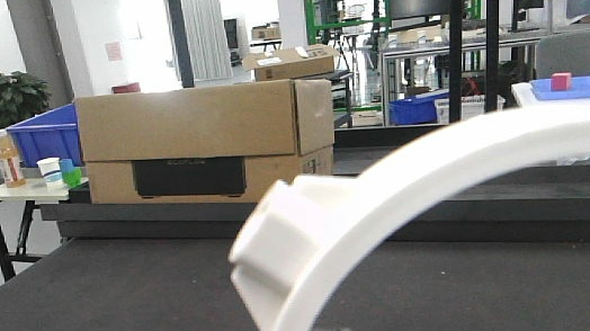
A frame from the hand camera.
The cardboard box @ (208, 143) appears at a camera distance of 40.7 inches.
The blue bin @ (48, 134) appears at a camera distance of 71.1 inches.
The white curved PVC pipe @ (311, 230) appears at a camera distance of 3.4 inches.
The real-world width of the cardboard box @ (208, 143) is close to 8.4 inches.
